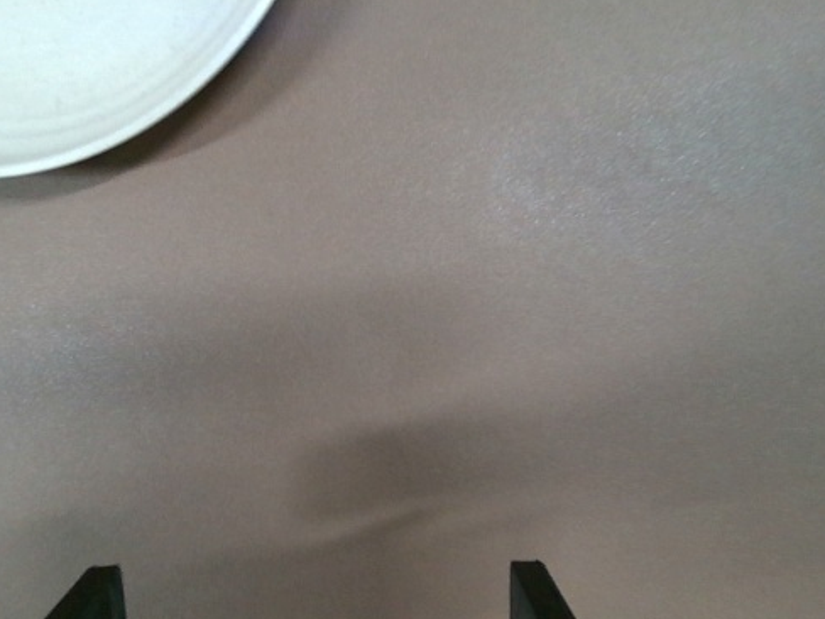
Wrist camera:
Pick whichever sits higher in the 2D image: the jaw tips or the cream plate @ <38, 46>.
the cream plate @ <38, 46>
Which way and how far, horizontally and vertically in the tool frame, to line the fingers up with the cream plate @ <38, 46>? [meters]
left 0.08 m, up 0.14 m
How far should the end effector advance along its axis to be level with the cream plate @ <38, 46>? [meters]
0.04 m
